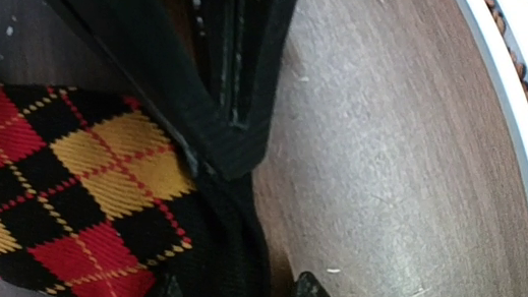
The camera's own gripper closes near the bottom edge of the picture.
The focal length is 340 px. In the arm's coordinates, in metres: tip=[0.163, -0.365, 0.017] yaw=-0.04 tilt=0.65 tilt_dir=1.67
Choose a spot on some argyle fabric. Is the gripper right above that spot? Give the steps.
Argyle fabric: at (64, 191)
Going straight down, the gripper lands at: (236, 287)
Error right in the image ≈ -0.059 m
Error up in the image ≈ 0.027 m
Image right, in the arm's axes = (cos(yaw), sin(yaw)) = (cos(-0.04), sin(-0.04)) = (0.999, -0.040)
Image up, in the arm's axes = (-sin(yaw), cos(yaw)) = (0.040, 0.999)
Move = error right * image right + error up * image up = -0.059 * (0.999, -0.040) + 0.027 * (0.040, 0.999) = (-0.058, 0.029) m
Goal = tip + move = (0.163, -0.365) + (-0.058, 0.029) = (0.105, -0.336) m
Distance to move = sqrt((-0.058)^2 + 0.029^2) = 0.065 m
Lined up (within 0.02 m)? 0.065 >= 0.02, so no
